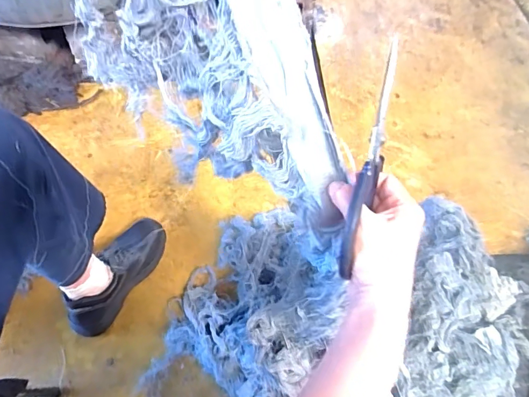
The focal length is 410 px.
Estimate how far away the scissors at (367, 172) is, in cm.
33.3
